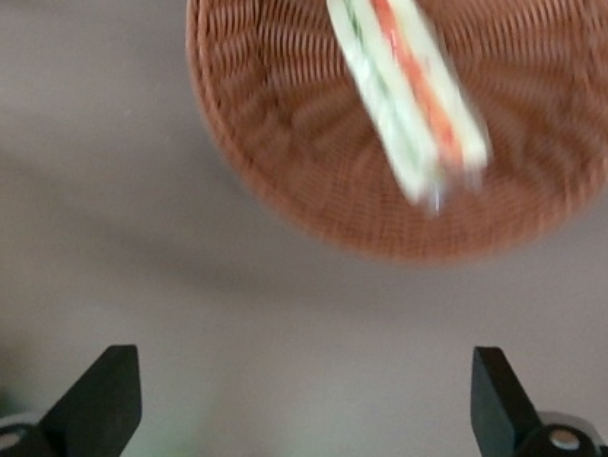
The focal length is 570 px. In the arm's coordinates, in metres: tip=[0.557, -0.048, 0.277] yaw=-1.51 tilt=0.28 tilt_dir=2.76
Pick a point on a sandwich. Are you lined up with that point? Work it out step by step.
Sandwich: at (404, 79)
Where the gripper would land: (378, 93)
Gap right in the picture: about 0.021 m
Gap up in the picture: about 0.035 m
Picture right, in the arm's axes = (cos(yaw), sin(yaw)) = (cos(-1.51), sin(-1.51)) = (0.061, -0.998)
Picture up, in the arm's axes = (-sin(yaw), cos(yaw)) = (0.998, 0.061)
Move = gap right * picture right + gap up * picture up = 0.021 * (0.061, -0.998) + 0.035 * (0.998, 0.061) = (0.036, -0.019) m
Target = tip + move = (0.557, -0.048) + (0.036, -0.019) = (0.593, -0.067) m
Distance to move = sqrt(0.036^2 + (-0.019)^2) = 0.041 m
Lined up (within 0.02 m)? 0.041 >= 0.02, so no
